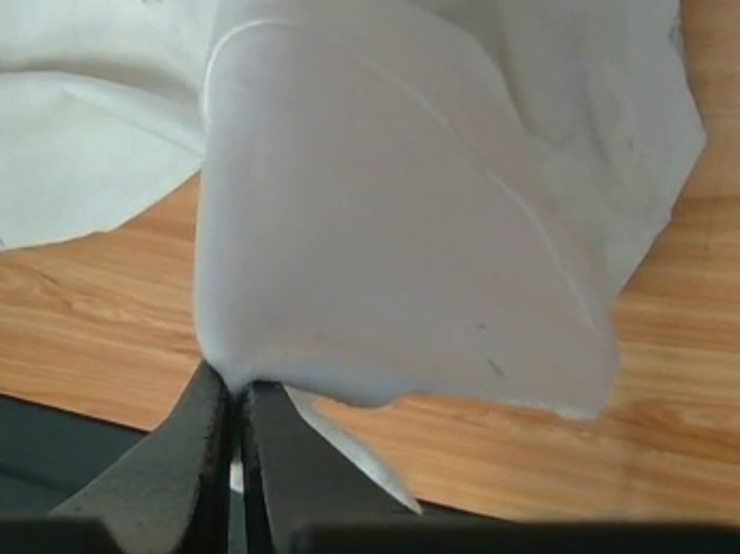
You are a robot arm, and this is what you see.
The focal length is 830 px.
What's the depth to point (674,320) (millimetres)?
About 314 millimetres from the camera.
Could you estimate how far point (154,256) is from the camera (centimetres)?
37.6 centimetres from the camera.
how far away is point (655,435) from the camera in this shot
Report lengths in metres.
Roughly 0.341 metres.
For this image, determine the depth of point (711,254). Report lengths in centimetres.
The depth is 29.9 centimetres.
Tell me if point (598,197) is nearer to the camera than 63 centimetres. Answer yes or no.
Yes
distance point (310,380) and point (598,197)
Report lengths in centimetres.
I get 18.3 centimetres.
